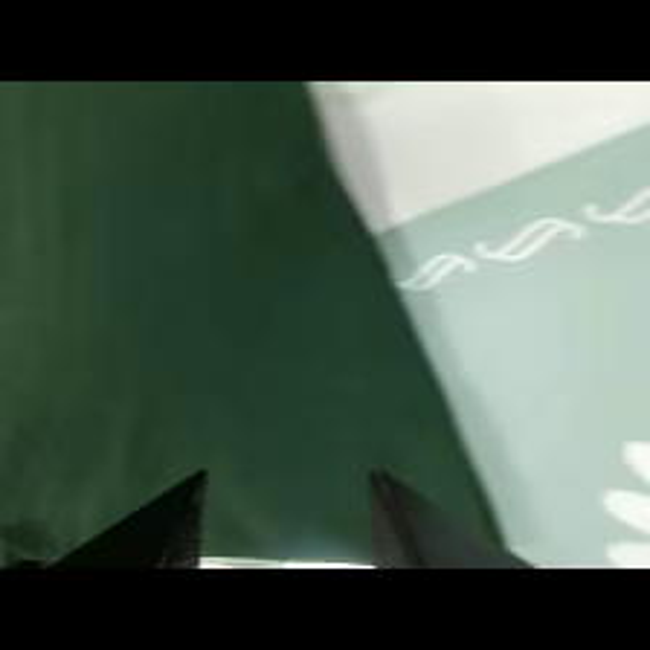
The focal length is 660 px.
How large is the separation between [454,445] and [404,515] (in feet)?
0.348

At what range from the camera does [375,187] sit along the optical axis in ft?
0.786

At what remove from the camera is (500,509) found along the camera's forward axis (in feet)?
0.847

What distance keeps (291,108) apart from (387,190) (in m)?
0.048

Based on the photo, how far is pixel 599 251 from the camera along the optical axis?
202 millimetres

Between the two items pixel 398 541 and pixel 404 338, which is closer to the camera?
pixel 398 541

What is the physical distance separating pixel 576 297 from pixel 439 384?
61 mm

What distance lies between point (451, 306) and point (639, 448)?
0.077m

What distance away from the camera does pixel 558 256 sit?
0.210 meters

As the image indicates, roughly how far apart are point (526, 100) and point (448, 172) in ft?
0.107

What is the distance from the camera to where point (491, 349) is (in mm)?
237

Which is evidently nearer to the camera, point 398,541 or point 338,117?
point 398,541

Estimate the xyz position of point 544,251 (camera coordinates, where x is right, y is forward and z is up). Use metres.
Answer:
(0.083, 0.212, 0.035)

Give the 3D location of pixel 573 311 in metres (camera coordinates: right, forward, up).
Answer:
(0.094, 0.214, 0.016)

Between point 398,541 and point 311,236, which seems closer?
point 398,541

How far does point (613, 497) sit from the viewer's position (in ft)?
0.755

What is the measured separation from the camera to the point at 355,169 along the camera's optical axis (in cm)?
24.1

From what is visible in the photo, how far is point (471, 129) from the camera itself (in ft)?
0.701

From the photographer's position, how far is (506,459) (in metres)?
0.250

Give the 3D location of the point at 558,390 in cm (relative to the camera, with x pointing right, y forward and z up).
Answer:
(9.5, 22.8, -1.0)

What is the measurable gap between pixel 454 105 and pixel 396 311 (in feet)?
0.245
